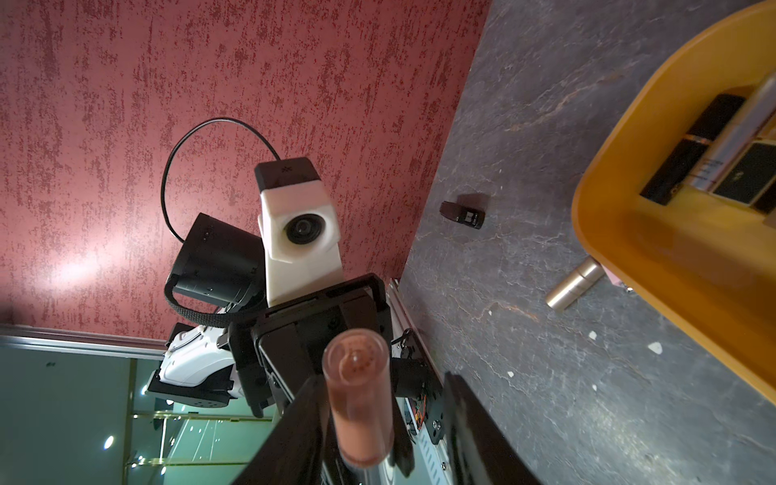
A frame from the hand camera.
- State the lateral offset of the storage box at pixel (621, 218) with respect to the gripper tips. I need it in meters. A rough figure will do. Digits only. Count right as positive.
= +0.21
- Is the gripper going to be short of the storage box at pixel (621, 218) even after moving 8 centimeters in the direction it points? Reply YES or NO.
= YES.
